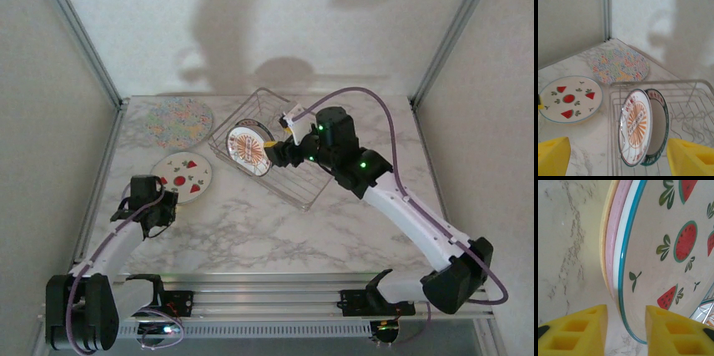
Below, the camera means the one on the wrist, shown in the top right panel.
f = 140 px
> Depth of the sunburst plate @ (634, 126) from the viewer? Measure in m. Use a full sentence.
The distance between the camera and the sunburst plate @ (634, 126) comes out to 0.356 metres.
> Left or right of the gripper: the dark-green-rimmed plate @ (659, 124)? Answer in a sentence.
To reach the dark-green-rimmed plate @ (659, 124), the hand has to go right.
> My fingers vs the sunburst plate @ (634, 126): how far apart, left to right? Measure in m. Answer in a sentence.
Relative to the jaws, the side-to-side position of the sunburst plate @ (634, 126) is 0.039 metres to the right.
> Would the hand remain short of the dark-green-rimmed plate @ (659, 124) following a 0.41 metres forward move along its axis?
Nope.
